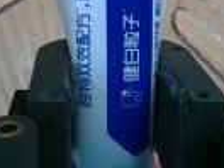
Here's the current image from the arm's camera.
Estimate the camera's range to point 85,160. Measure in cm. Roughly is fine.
About 9 cm.

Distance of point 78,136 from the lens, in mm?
About 87 mm.

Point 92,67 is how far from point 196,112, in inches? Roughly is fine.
About 1 in.

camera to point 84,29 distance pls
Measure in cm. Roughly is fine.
About 8 cm.

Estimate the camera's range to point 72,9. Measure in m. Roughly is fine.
About 0.08 m.

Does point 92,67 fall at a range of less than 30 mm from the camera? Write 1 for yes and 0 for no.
0

